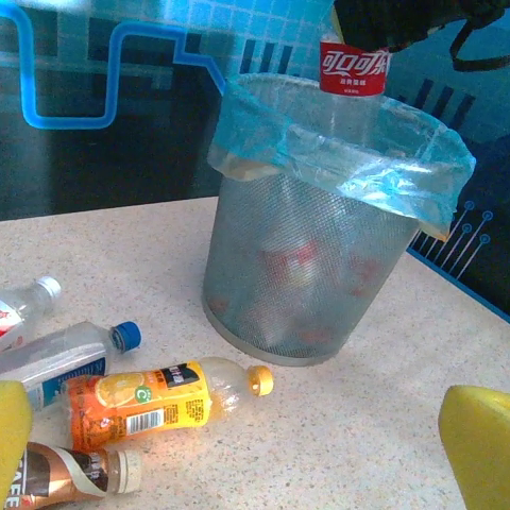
Operator: Would a hand coming straight in from the left edge of the frame pass the red-capped bottle at 352,66's horizontal position before reaching the brown bottle at 68,474's?
Robot: no
Operator: After swapping the positions of the red-capped bottle at 352,66 and the brown bottle at 68,474 in an editor, which side of the brown bottle at 68,474 is the red-capped bottle at 352,66 on, left or right?
Robot: left
